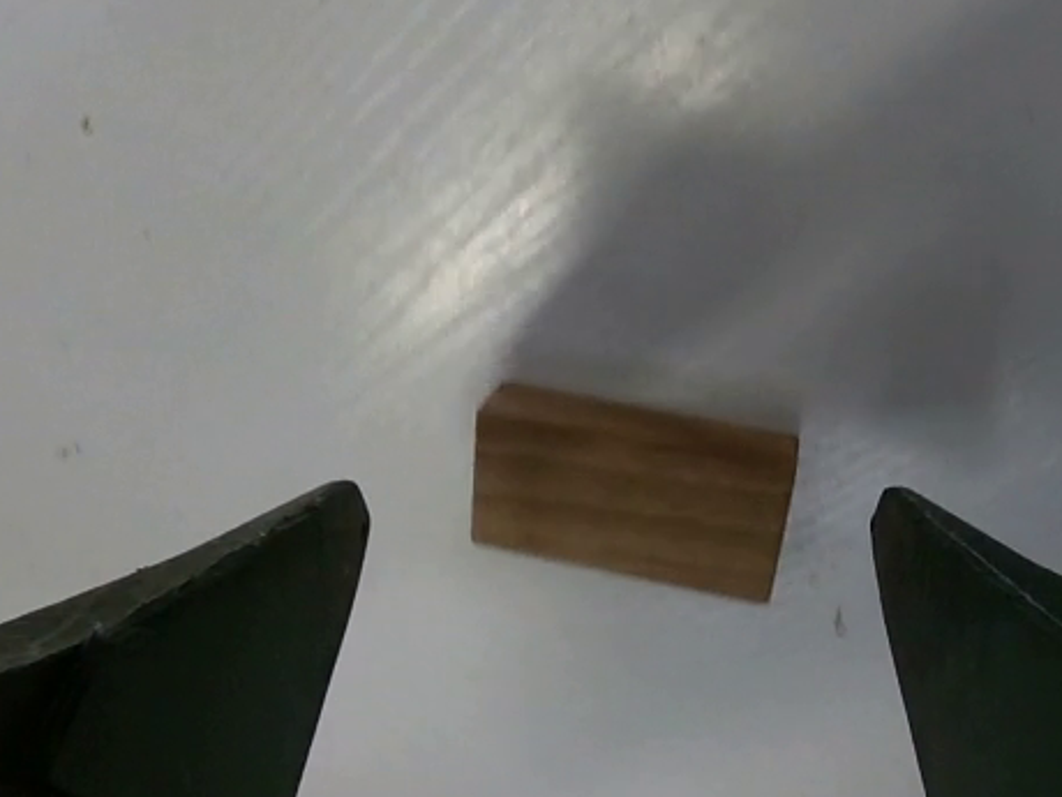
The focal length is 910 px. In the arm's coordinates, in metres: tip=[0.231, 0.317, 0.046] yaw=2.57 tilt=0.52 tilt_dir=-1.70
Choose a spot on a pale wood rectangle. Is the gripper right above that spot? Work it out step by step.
Pale wood rectangle: pixel (587, 481)
Spot straight below the gripper: (650, 449)
Gap right in the image ~ -0.013 m
Gap up in the image ~ -0.008 m
Image right, in the arm's axes = (cos(yaw), sin(yaw)) = (cos(2.57), sin(2.57)) = (-0.841, 0.541)
Image up, in the arm's axes = (-sin(yaw), cos(yaw)) = (-0.541, -0.841)
Move = gap right * image right + gap up * image up = -0.013 * (-0.841, 0.541) + (-0.008) * (-0.541, -0.841) = (0.015, 0.000) m
Target = tip + move = (0.231, 0.317) + (0.015, 0.000) = (0.246, 0.317) m
Distance to move = sqrt(0.015**2 + 0.000**2) = 0.015 m
Lined up (within 0.02 m)? 0.015 < 0.02, so yes
